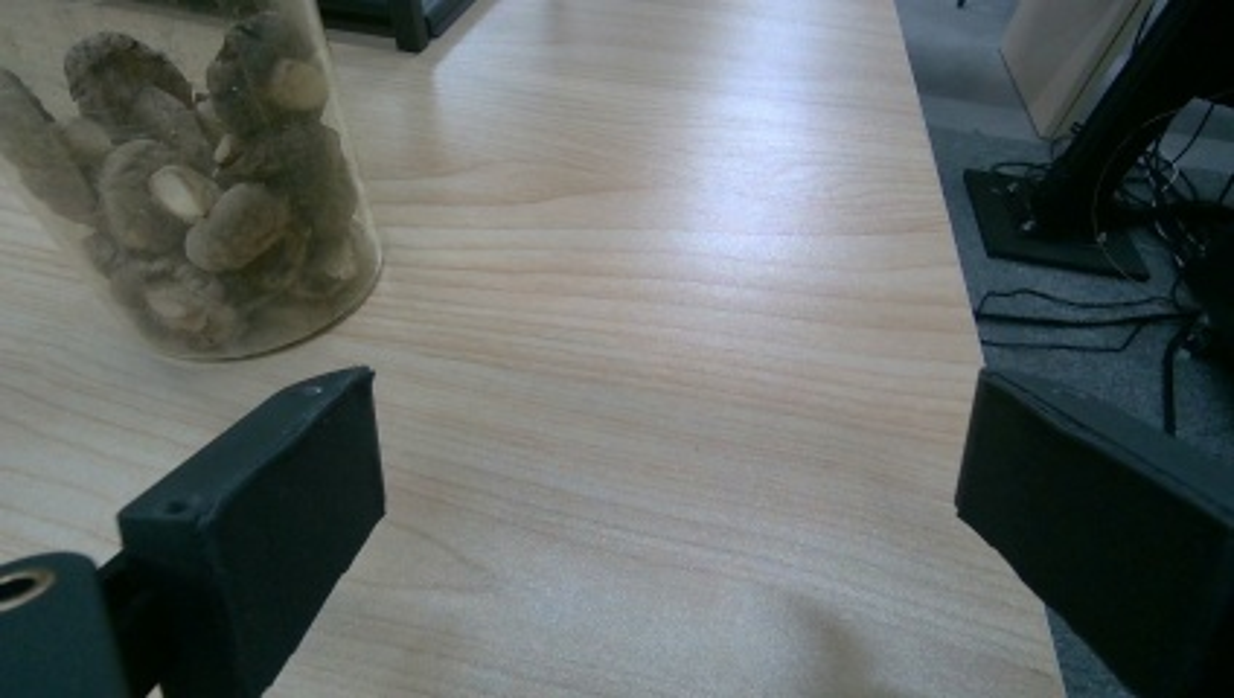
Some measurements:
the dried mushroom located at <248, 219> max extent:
2 centimeters
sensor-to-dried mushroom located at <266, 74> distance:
12 centimeters
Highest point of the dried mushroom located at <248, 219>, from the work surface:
4 centimeters
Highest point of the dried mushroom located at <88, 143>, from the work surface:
6 centimeters
